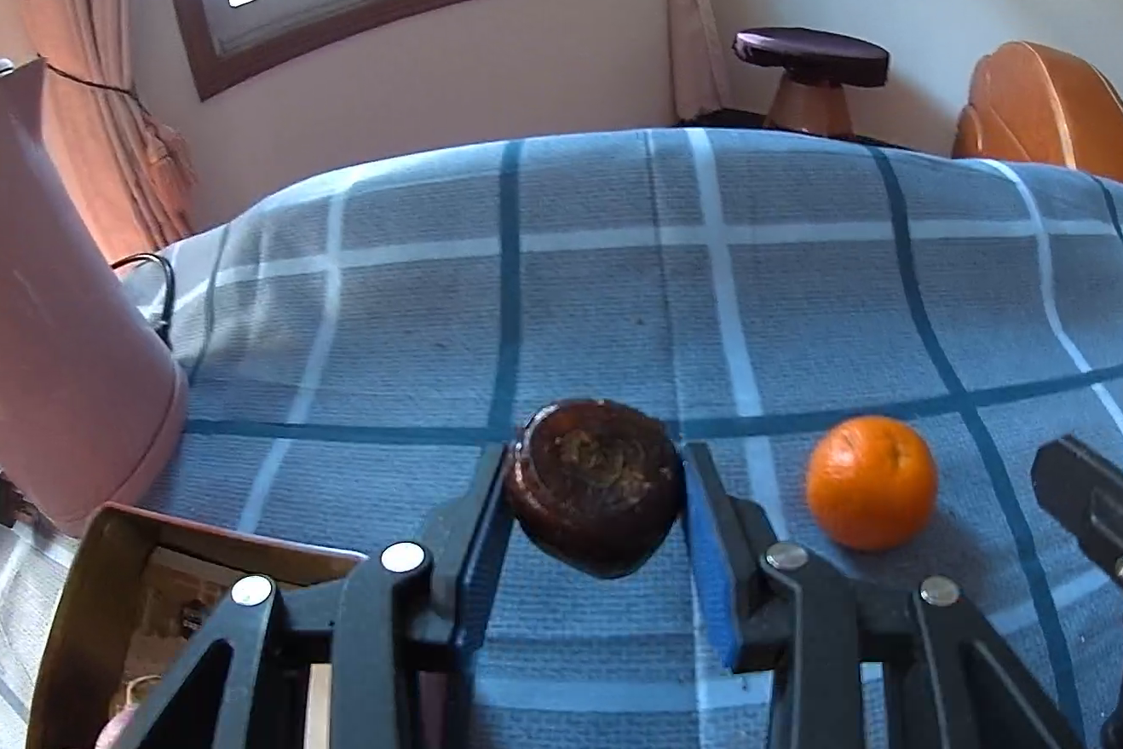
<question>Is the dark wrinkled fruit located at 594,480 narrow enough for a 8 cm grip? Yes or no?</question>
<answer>yes</answer>
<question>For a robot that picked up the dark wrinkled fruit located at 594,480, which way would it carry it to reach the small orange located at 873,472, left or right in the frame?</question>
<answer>right</answer>
